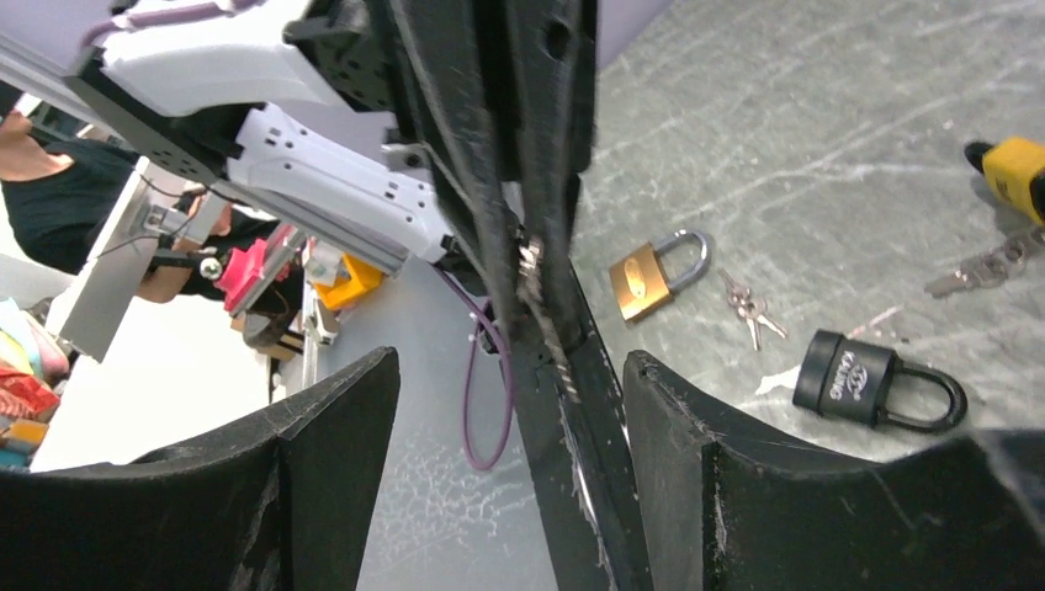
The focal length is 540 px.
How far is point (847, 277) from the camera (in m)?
0.39
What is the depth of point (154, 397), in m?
2.50
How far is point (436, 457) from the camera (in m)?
0.62
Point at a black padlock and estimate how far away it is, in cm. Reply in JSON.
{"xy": [850, 368], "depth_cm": 34.3}
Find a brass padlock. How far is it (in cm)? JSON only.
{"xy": [643, 286], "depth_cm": 50.6}
